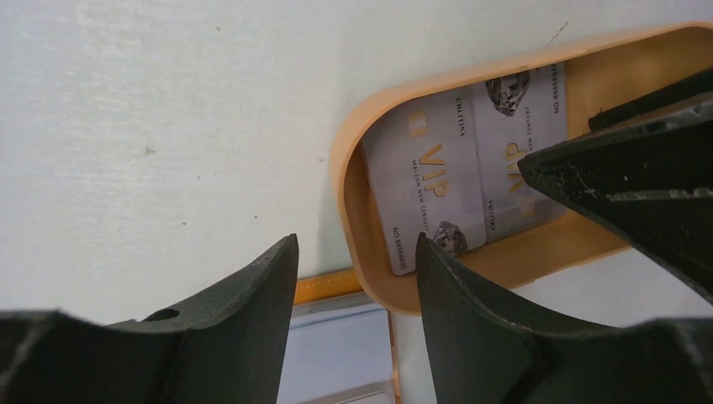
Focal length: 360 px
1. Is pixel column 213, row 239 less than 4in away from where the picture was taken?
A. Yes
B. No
B. No
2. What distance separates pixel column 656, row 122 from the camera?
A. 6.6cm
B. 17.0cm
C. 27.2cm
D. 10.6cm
D. 10.6cm
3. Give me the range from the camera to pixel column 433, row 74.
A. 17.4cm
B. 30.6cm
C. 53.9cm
A. 17.4cm
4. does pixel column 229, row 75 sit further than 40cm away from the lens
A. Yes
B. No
B. No
